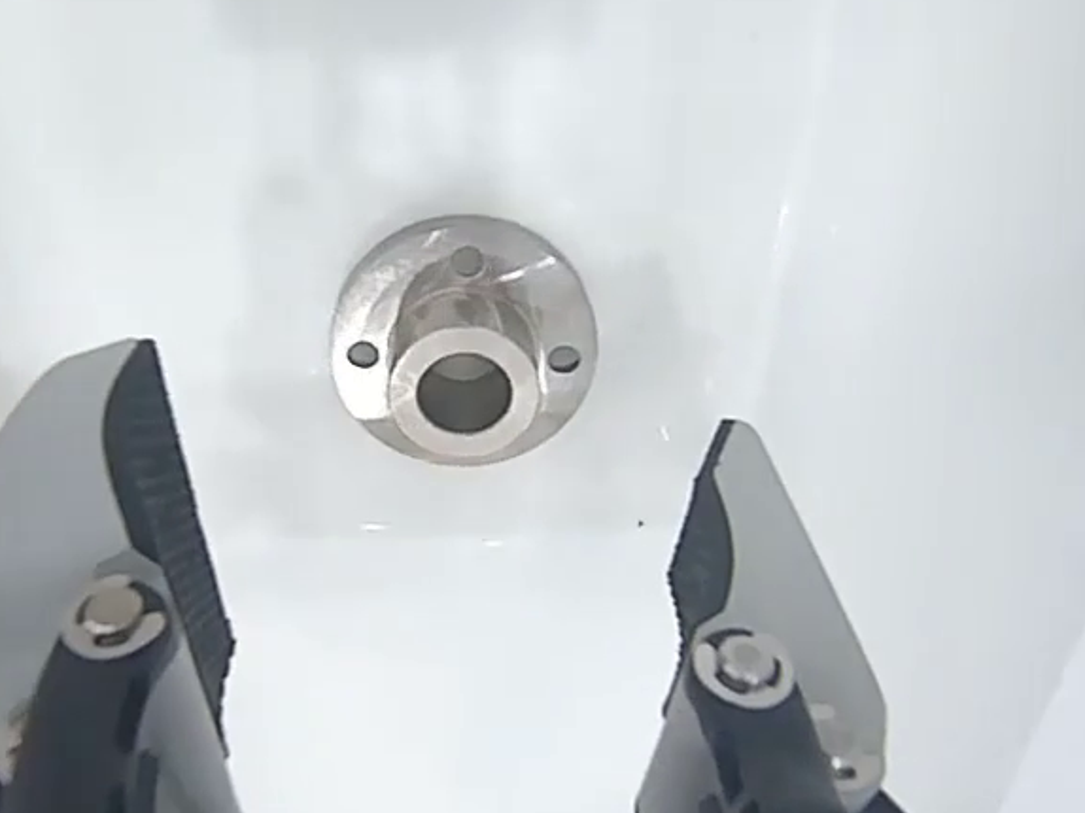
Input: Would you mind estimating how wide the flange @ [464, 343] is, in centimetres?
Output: 5.5 centimetres.
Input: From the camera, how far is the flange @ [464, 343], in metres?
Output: 0.173 metres.
